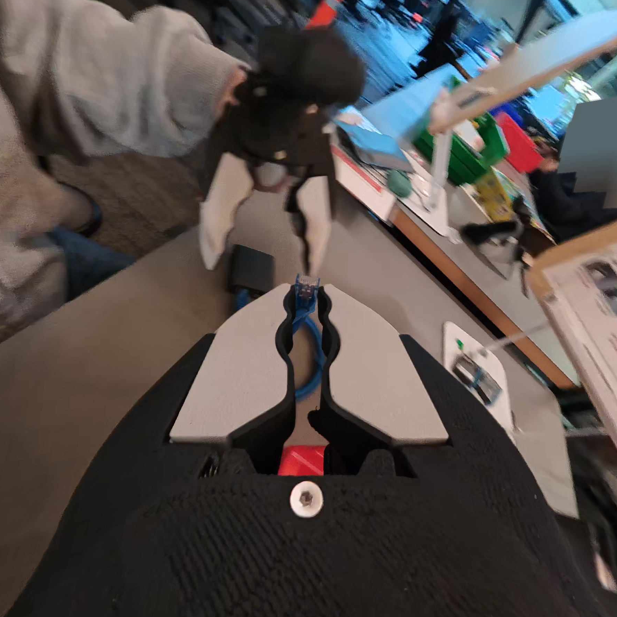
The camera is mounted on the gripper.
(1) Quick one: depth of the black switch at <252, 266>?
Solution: 13.2 inches.
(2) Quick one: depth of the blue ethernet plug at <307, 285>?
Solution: 5.3 inches.
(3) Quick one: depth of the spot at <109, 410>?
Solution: 8.8 inches.
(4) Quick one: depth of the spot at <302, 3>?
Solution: 120.4 inches.
